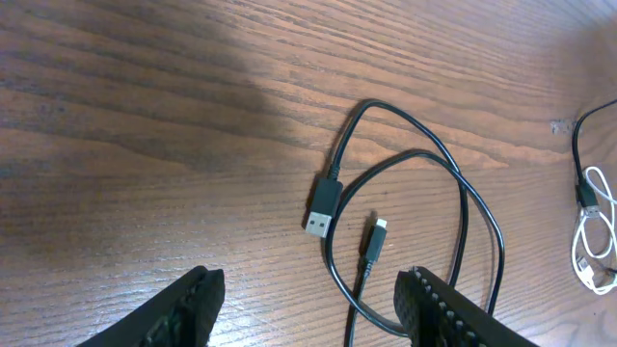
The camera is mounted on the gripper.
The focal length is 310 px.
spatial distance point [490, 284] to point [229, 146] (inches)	9.9
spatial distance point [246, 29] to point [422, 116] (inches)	5.8
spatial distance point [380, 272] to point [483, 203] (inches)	4.8
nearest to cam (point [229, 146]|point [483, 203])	point [229, 146]
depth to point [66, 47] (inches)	5.3
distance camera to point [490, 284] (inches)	10.7
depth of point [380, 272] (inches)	8.3
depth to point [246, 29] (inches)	7.0
